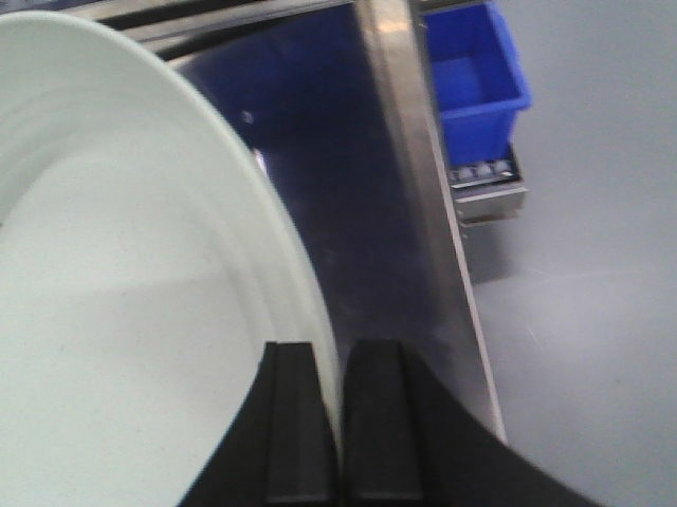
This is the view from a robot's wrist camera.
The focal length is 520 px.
Operator: For this image, determine the depth of the surface at (640,350). A rough figure will do. Spell it out.
Robot: one hundred four centimetres
Operator: Where in the image can you see a blue bin?
Robot: (471,58)
Operator: Find a pale mint-green plate and give the pixel.
Robot: (117,306)
